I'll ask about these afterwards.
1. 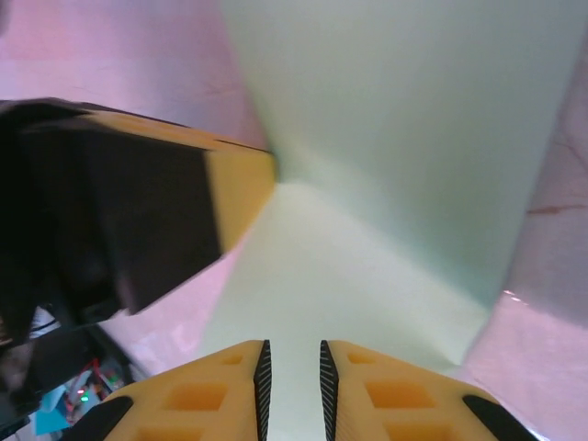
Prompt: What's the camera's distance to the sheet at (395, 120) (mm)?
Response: About 105 millimetres from the camera.

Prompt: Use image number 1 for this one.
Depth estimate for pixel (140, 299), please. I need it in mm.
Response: Depth: 112 millimetres.

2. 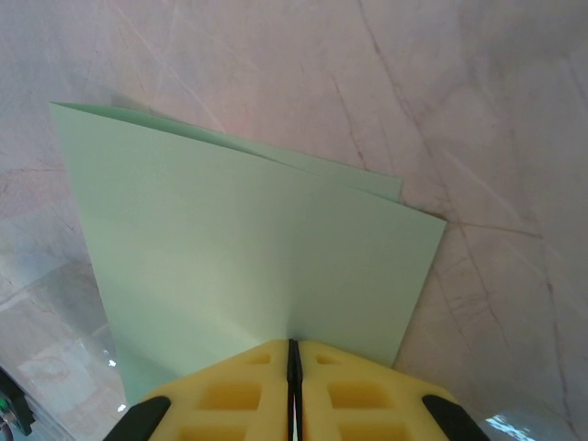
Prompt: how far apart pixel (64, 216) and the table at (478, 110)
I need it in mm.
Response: I get 139 millimetres.

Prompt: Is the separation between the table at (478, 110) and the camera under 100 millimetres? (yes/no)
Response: yes

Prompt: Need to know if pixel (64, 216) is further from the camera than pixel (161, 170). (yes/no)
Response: yes

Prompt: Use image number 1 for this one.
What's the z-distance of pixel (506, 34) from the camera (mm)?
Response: Around 81 millimetres.

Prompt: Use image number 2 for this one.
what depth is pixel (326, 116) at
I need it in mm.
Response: I'd estimate 63 millimetres.

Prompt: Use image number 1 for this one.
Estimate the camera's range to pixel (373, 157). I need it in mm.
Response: Pixel (373, 157) sits about 113 millimetres away.

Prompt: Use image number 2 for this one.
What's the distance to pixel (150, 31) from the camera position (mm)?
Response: Approximately 76 millimetres.

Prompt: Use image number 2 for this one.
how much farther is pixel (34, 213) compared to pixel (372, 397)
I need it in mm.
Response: Pixel (34, 213) is farther by 78 millimetres.

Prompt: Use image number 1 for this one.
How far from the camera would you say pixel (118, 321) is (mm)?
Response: About 355 millimetres.

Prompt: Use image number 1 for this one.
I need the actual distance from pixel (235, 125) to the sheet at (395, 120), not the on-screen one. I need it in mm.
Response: It's about 72 millimetres.

